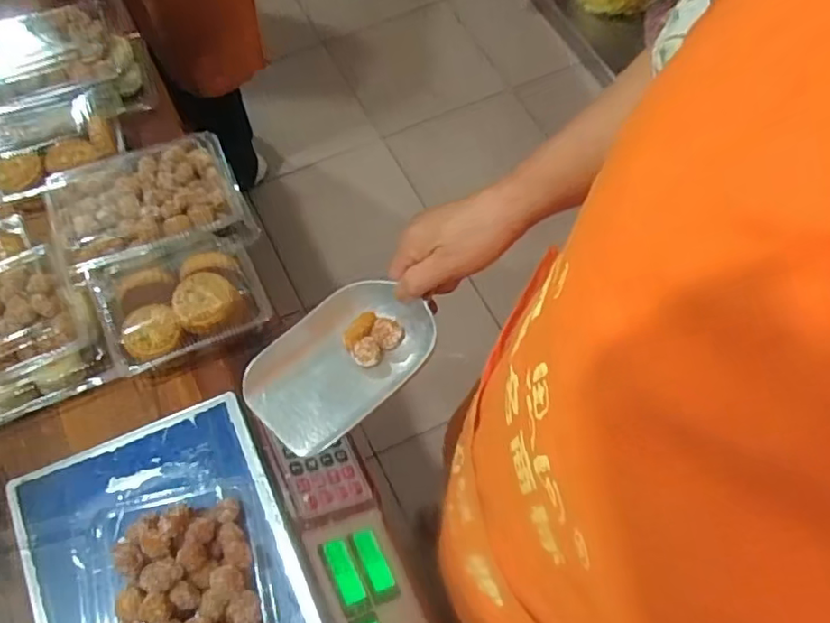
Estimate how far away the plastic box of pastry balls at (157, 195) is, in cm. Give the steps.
Edge pixels: (49, 228), (232, 177)
Real size ≈ 22.3 cm
Apparent size = √((232 - 49)² + (228 - 177)²) = 190 px
Focal length ≈ 600 px
Depth = focal length × real size / apparent size = 600 × 22.3 / 190 = 70.4 cm
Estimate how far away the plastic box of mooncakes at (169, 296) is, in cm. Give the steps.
Edge pixels: (102, 333), (256, 271)
Real size ≈ 18.7 cm
Apparent size = √((256 - 102)² + (333 - 271)²) = 166 px
Depth = focal length × real size / apparent size = 600 × 18.7 / 166 = 67.6 cm
